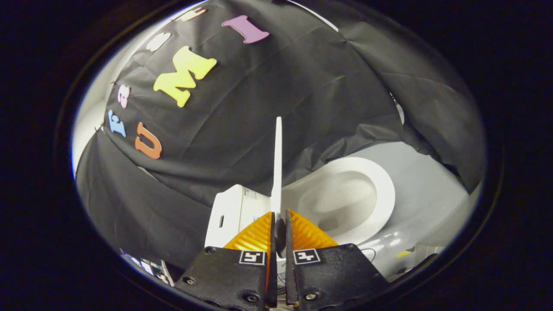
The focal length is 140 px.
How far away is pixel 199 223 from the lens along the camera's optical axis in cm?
110.3

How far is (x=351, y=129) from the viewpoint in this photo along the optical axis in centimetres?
98.0

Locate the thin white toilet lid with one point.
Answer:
[277, 163]

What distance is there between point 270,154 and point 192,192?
0.897 meters

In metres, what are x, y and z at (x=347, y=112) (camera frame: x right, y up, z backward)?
(0.477, 0.376, -0.866)

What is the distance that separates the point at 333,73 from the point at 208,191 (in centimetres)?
152.1

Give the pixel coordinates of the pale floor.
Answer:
(424, 186)

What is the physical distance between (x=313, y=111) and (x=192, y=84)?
843 mm

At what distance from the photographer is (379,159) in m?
0.773

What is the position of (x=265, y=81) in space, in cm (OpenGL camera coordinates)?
(-8.8, 52.6, -71.9)

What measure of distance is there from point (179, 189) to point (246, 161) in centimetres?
78.6

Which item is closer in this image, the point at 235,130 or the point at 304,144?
the point at 235,130

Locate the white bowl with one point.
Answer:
(341, 201)

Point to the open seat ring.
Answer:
(379, 189)

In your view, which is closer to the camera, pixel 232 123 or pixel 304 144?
pixel 232 123

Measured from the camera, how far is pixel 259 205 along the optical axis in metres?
0.561

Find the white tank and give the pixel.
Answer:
(231, 213)

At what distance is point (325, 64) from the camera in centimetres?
58.7

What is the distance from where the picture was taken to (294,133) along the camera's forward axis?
1.010 metres

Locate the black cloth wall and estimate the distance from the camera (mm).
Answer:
[259,112], 855 mm

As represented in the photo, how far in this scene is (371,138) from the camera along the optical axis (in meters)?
0.909

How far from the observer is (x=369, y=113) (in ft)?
2.560
